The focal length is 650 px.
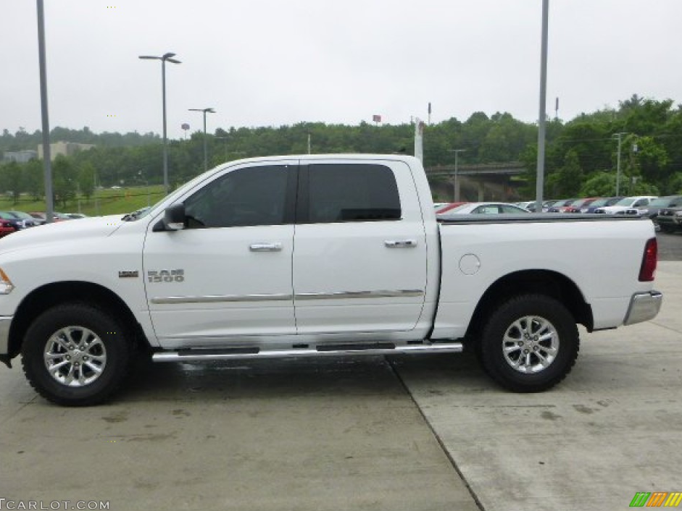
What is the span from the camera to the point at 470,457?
4126 mm

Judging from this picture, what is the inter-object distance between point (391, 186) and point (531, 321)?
1.61 metres

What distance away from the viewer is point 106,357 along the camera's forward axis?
16.6 ft

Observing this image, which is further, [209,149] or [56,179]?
[56,179]

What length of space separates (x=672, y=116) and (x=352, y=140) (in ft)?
224

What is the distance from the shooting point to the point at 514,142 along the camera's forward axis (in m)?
73.4

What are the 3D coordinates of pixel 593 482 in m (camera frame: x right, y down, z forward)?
(1.46, 1.31, 3.77)

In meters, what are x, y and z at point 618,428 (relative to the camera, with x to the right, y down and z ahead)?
(1.96, 1.22, 4.60)

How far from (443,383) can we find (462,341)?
42cm

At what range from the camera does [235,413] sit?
4.97 m

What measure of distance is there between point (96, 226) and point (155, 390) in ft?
4.96

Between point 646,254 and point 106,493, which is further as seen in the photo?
point 646,254

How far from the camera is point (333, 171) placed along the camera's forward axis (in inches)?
210

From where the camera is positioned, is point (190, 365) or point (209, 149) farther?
point (209, 149)

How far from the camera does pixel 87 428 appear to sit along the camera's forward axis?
15.4 feet

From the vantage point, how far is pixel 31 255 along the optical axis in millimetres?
4922

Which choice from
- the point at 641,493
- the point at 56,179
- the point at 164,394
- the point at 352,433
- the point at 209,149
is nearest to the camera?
the point at 641,493

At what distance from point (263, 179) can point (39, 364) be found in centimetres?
227

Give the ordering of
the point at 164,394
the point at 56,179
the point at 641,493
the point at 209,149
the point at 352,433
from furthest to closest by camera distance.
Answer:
1. the point at 56,179
2. the point at 209,149
3. the point at 164,394
4. the point at 352,433
5. the point at 641,493

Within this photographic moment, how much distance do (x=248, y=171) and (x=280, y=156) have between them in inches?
12.1

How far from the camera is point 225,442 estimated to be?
4408mm

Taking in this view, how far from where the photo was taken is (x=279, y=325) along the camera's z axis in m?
5.13

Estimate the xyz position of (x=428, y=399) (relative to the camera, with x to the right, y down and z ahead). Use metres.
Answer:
(0.71, 1.17, 5.25)
